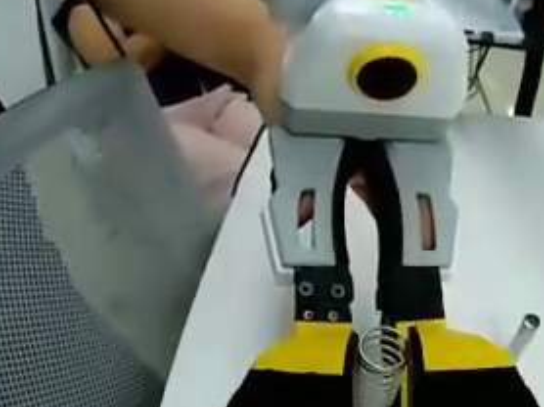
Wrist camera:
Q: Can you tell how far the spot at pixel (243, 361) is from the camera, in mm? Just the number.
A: 269
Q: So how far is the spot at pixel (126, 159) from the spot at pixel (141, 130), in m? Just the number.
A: 0.032
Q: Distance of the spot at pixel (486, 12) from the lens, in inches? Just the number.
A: 18.3
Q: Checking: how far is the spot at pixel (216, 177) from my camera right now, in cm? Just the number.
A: 81.3
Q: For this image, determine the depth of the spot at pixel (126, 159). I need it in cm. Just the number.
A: 30.0
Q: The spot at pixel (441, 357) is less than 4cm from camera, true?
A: no
